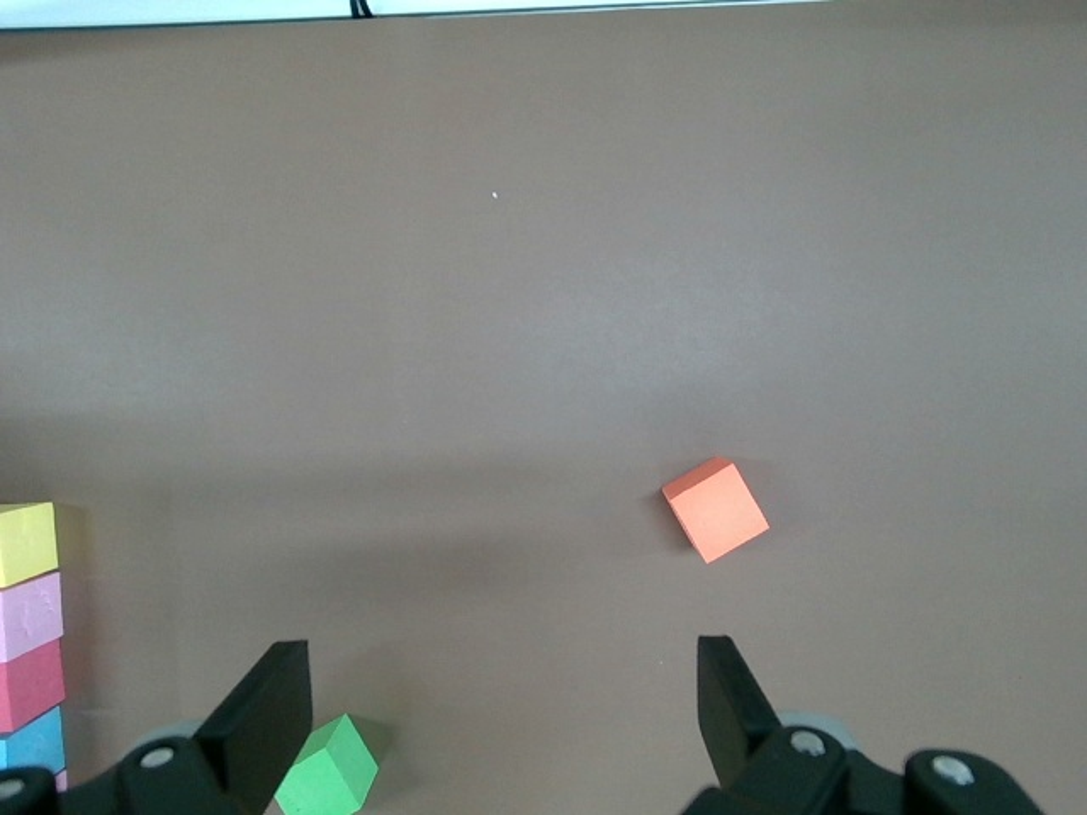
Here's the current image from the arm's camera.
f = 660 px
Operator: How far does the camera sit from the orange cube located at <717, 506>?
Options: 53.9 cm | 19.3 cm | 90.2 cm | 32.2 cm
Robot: 53.9 cm
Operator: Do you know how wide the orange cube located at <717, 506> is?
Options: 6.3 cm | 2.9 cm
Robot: 6.3 cm
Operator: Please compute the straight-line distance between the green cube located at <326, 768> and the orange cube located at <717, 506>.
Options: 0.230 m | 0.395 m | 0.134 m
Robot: 0.395 m
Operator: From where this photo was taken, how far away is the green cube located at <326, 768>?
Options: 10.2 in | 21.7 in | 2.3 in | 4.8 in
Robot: 21.7 in
